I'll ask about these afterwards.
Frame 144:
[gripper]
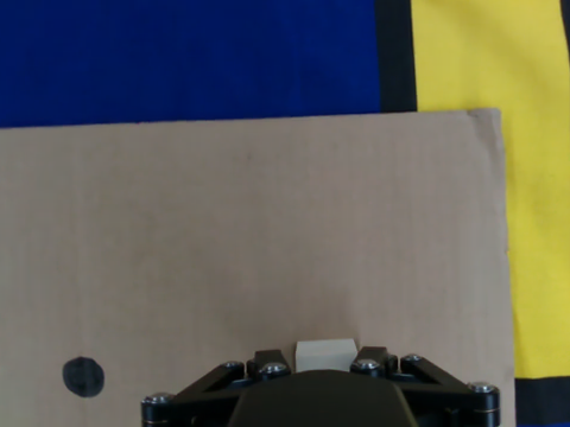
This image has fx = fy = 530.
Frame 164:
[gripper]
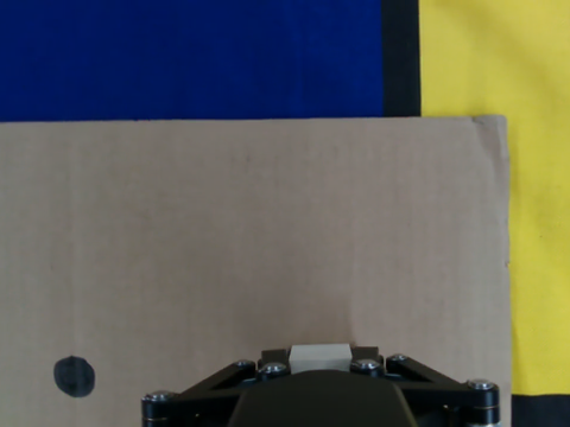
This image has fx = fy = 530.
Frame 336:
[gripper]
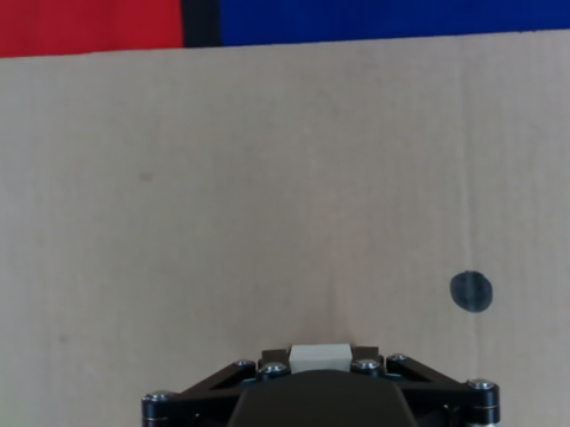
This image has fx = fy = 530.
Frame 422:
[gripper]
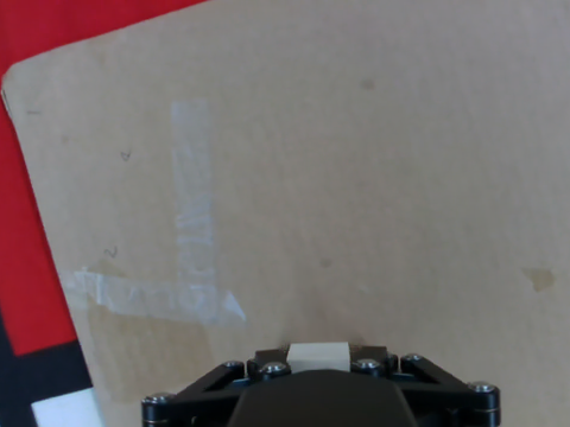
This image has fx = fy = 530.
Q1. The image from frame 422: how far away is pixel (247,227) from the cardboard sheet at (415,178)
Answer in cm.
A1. Approx. 9.1 centimeters

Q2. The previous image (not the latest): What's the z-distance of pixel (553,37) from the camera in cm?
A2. Approx. 27.4 centimeters

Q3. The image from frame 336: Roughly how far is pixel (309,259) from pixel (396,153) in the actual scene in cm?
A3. Approx. 7.2 centimeters

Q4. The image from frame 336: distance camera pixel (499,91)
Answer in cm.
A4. Approx. 27.6 centimeters

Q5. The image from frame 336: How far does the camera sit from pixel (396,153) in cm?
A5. Approx. 27.9 centimeters

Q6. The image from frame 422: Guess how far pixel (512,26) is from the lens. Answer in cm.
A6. Approx. 27.0 centimeters

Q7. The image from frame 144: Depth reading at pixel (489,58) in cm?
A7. Approx. 29.0 centimeters

